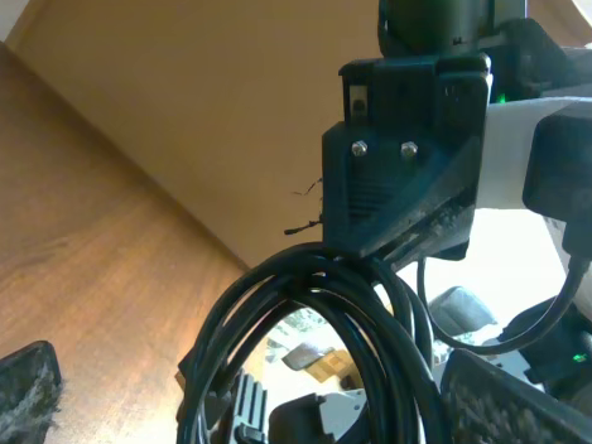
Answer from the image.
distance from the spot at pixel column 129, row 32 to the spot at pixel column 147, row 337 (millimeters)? 620 millimeters
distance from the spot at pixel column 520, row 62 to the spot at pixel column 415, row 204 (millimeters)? 142 millimeters
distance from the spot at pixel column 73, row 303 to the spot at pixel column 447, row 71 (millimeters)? 492 millimeters
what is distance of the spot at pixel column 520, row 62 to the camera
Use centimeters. 24.0 centimeters
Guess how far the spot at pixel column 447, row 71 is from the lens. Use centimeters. 18.0 centimeters
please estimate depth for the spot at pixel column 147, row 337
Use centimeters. 54.9 centimeters
